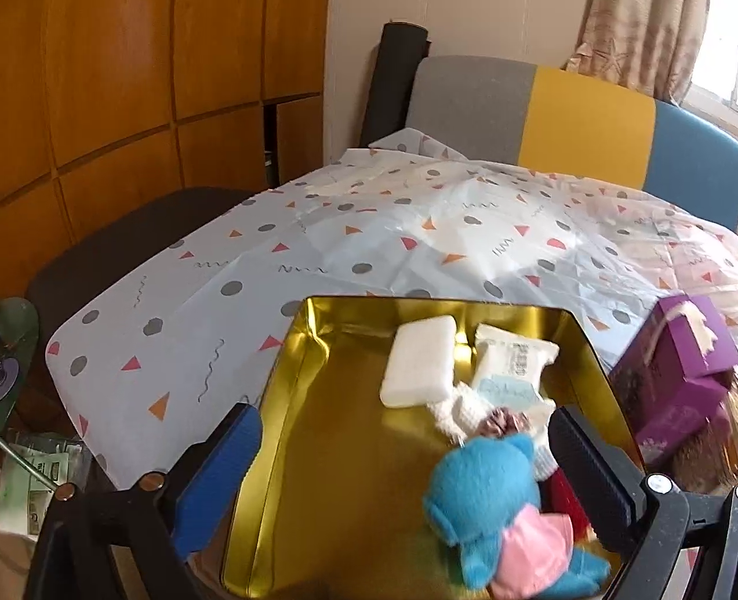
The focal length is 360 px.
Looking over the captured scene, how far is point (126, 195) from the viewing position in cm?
76.2

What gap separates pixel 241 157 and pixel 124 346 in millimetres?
942

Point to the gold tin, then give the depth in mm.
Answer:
(315, 454), 265 mm

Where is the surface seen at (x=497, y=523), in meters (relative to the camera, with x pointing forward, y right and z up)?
(0.165, 0.070, -0.128)

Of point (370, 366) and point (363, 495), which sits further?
point (370, 366)

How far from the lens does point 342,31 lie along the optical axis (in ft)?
3.895

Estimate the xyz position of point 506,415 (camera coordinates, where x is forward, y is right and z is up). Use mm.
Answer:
(240, 100, -86)

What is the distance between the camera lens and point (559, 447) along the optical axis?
0.092 meters

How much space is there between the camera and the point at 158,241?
0.588 metres

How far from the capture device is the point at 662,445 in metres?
0.206

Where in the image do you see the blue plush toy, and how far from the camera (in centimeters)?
[491,515], 16.4 centimeters

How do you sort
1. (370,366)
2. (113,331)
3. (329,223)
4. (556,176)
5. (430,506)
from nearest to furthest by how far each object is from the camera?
1. (430,506)
2. (370,366)
3. (113,331)
4. (329,223)
5. (556,176)

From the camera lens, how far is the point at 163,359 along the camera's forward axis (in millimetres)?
346

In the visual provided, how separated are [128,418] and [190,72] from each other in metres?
0.963

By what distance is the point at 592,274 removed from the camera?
49.4 centimetres

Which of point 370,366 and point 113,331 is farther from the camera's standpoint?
point 113,331

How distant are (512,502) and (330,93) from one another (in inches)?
63.31

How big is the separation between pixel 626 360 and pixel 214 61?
1.214 meters

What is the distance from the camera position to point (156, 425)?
0.277 meters
